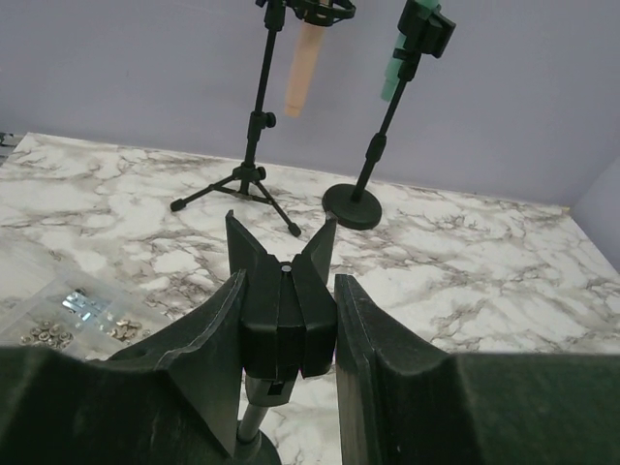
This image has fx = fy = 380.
Question: For this image, determine the depth of point 492,376. No need to be exact.
Answer: Looks like 32 mm.

Question: Of point 315,159 and point 234,209, which lies nearer to the camera?
Answer: It looks like point 234,209 is nearer.

Question: Which one's further back, point 511,265 or point 316,343?
Answer: Point 511,265, it's more distant.

Question: how far apart point 492,376 and point 511,265
No need to be exact.
Answer: They're about 741 mm apart.

Question: What's the depth of point 561,294 in this frame? No need to be exact.
Answer: Point 561,294 sits about 663 mm away.

